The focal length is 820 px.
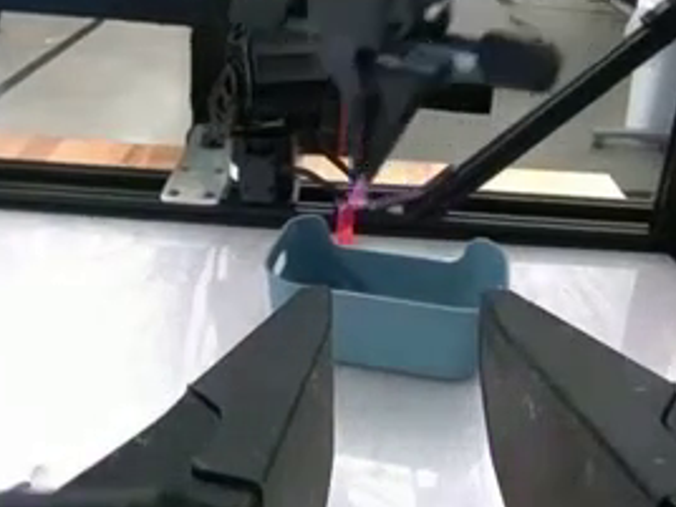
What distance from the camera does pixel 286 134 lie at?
0.68m

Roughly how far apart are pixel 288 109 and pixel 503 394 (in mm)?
573

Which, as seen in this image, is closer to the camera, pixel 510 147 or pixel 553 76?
pixel 553 76

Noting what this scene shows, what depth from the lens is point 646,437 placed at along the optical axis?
68 millimetres

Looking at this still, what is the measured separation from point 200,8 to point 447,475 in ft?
2.25

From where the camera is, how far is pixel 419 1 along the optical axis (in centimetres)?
39.8

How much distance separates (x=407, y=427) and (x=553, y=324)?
1.322ft

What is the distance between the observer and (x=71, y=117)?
3.08 m

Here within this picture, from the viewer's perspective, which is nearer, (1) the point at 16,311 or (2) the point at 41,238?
(1) the point at 16,311

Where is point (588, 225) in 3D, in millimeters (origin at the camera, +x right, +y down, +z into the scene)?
(218, -25, 712)

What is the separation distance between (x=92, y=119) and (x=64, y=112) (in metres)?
0.13

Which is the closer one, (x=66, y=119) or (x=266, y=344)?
(x=266, y=344)

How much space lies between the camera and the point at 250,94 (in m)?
0.63

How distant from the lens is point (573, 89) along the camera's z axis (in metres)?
0.65

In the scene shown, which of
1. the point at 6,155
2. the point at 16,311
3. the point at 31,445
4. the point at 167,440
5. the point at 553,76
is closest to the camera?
the point at 167,440

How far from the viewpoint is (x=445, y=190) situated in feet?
2.28

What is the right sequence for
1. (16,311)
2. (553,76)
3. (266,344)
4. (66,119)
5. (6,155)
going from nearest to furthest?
(266,344) < (553,76) < (16,311) < (6,155) < (66,119)

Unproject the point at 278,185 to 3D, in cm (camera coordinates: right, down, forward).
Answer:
(-5.1, -5.9, 70.0)

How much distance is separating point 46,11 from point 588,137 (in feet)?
9.49

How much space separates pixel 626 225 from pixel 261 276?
32.8 centimetres

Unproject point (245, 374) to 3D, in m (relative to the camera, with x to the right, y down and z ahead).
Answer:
(-0.009, 0.011, 0.080)

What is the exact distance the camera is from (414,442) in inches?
18.63

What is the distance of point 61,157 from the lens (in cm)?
77.7
